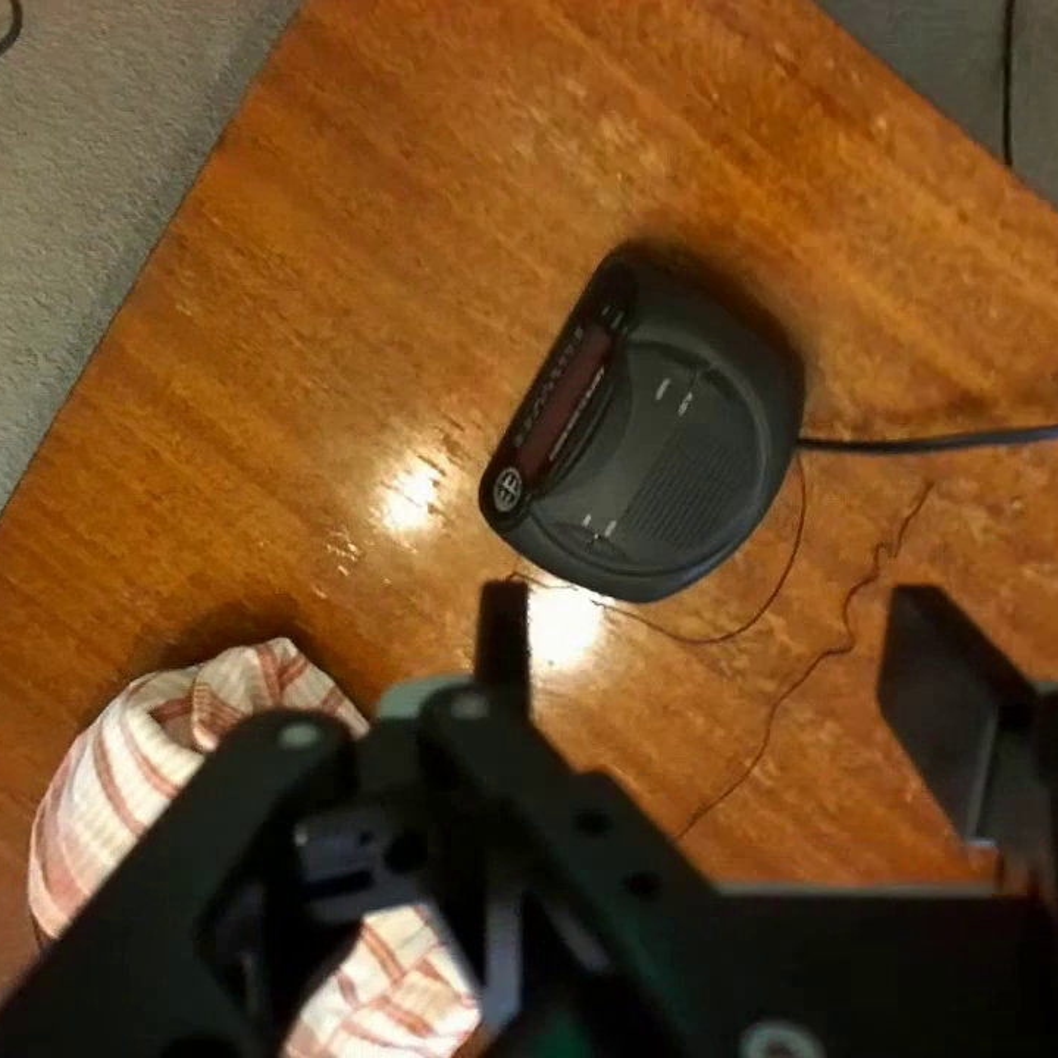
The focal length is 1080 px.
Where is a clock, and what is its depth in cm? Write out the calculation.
Position in the image: (664, 443)
Endpoints: (573, 583), (731, 299)
Apparent size = sqrt((731 - 573)^2 + (583 - 299)^2) = 325 px
Real size: about 13.4 cm
Distance = focal length * real size / apparent size = 1080 * 13.4 / 325 = 44.5 cm
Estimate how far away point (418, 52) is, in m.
0.437
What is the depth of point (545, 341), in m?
0.469
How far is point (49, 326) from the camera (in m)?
1.413
